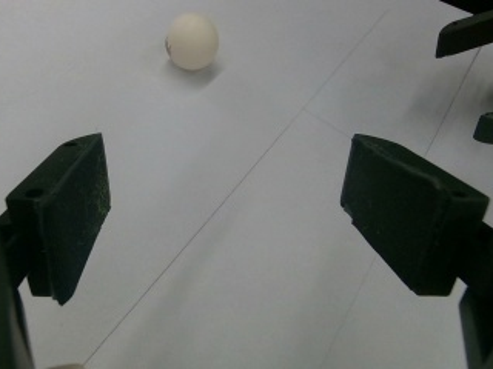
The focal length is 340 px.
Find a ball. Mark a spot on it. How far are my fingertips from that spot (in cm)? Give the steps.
Where the fingertips would meet: pixel (219, 169), depth ~ 10.8 cm
Ball: pixel (191, 42), depth ~ 23.4 cm
Forward = object depth - fingertip depth = 23.4 - 10.8 = 12.6 cm
Right of the fingertips ~ -1.4 cm
Down from the fingertips ~ -9.5 cm
Straight-line distance = sqrt(forward**2 + right**2 + down**2) = sqrt(12.6**2 + (-1.4)**2 + (-9.5)**2) = 15.8 cm
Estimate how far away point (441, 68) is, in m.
0.304
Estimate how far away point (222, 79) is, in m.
0.264
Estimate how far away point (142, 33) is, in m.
0.282
